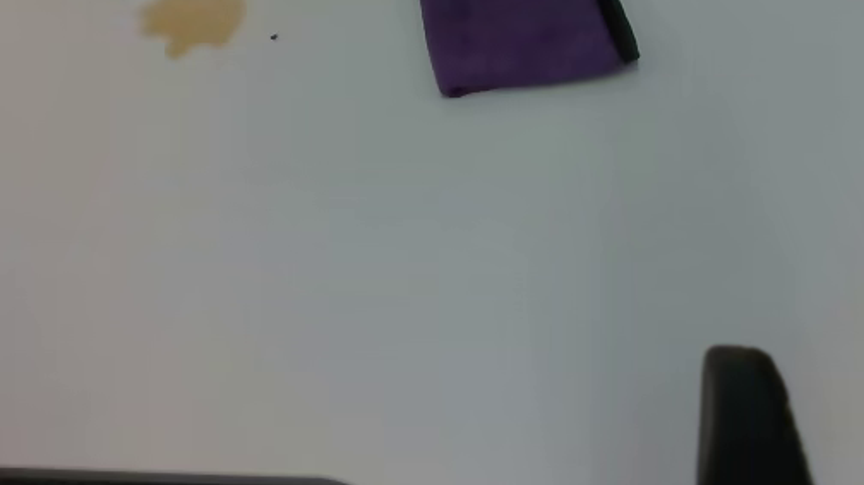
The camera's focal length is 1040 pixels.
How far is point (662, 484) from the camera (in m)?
0.46
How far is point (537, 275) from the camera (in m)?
0.51
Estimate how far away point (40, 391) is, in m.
0.48
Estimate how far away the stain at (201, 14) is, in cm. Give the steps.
Real size ~ 5.7 cm
Endpoints: (142, 30), (244, 4)
Apparent size = sqrt((244 - 142)**2 + (30 - 4)**2) = 105 px
Distance from the camera = focal length * real size / apparent size = 1040 * 5.7 / 105 = 56.5 cm
